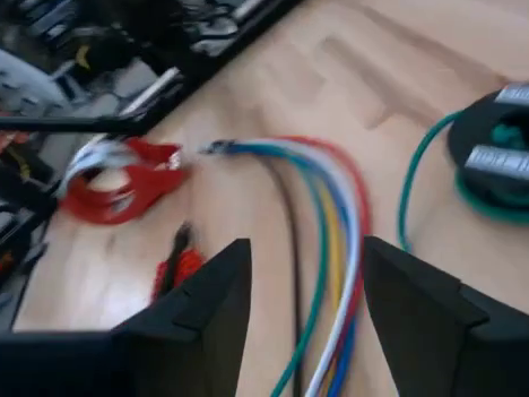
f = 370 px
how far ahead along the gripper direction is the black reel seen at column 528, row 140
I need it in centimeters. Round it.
9 cm.
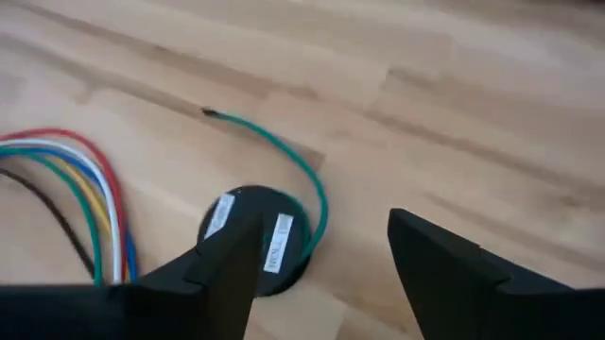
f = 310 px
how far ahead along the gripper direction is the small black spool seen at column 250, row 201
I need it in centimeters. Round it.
8 cm.
